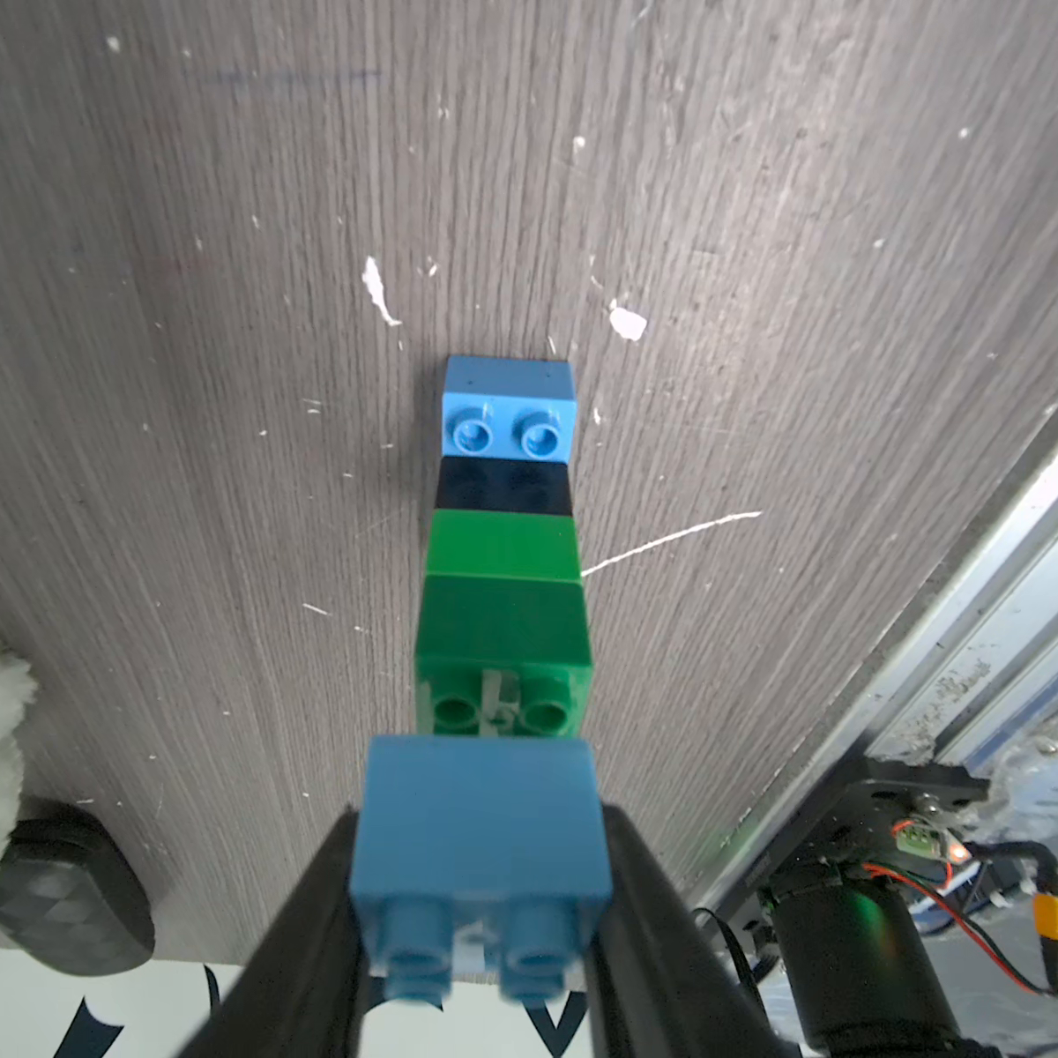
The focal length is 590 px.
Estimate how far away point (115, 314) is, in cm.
14.9
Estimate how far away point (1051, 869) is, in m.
0.243
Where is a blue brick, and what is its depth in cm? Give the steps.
Location: (476, 861)
Endpoints: (351, 867), (610, 875)
Size in pixels = √((610 − 351)² + (875 − 867)²) = 259 px
True size ≈ 3.1 cm
Depth = focal length × true size ÷ size in pixels = 590 × 3.1 ÷ 259 = 7.1 cm
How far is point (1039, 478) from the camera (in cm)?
16.6
